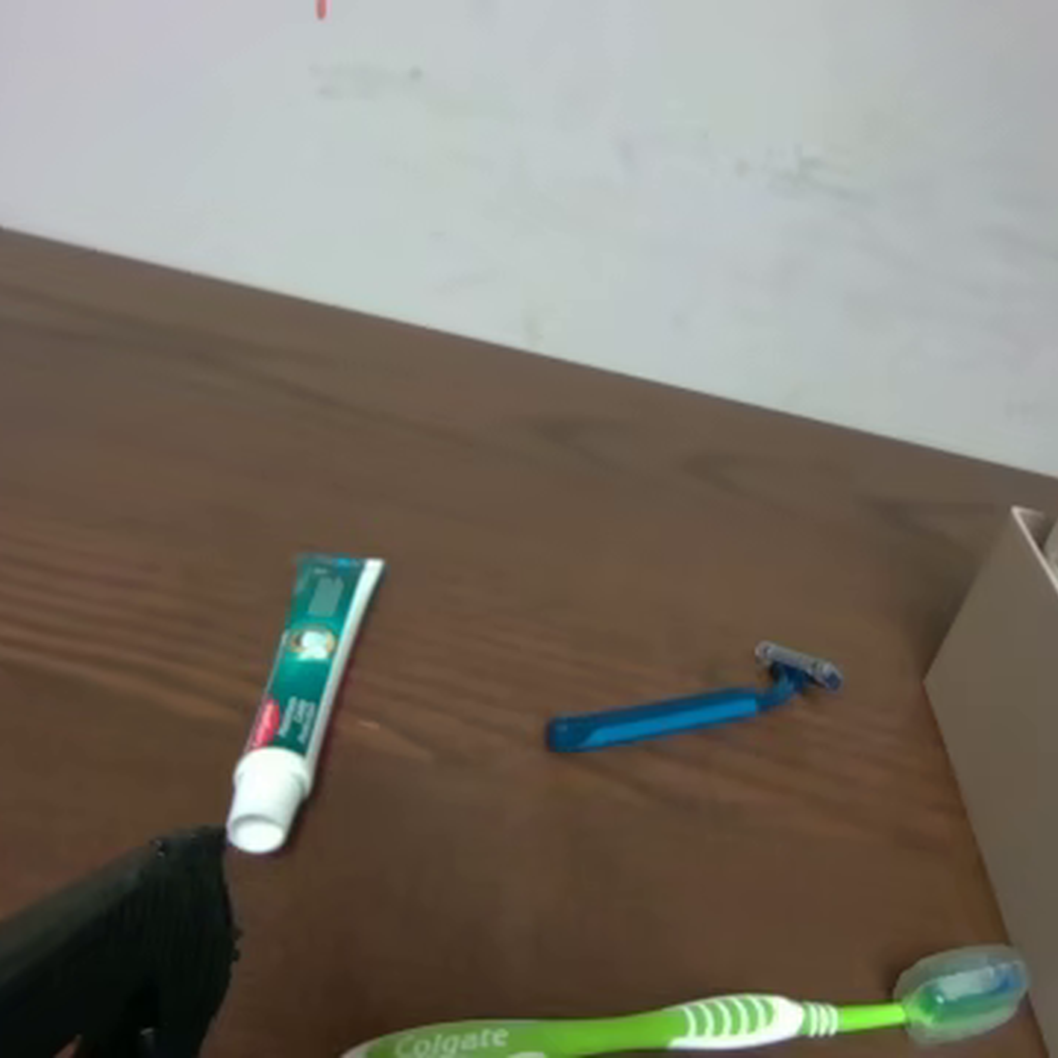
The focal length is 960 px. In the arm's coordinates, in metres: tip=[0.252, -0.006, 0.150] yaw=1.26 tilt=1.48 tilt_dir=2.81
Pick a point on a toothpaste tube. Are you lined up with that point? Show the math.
Toothpaste tube: at (304, 700)
Where the gripper would land if it went straight down: below the image
Gap right in the image ≈ -0.076 m
Gap up in the image ≈ 0.159 m
Image right, in the arm's axes = (cos(yaw), sin(yaw)) = (cos(1.26), sin(1.26)) = (0.306, 0.952)
Image up, in the arm's axes = (-sin(yaw), cos(yaw)) = (-0.952, 0.306)
Move = gap right × image right + gap up × image up = -0.076 × (0.306, 0.952) + 0.159 × (-0.952, 0.306) = (-0.175, -0.024) m
Target = tip + move = (0.252, -0.006) + (-0.175, -0.024) = (0.077, -0.030) m
Distance to move = √((-0.175)² + (-0.024)²) = 0.177 m
Lined up (within 0.02 m)? 0.177 ≥ 0.02, so no
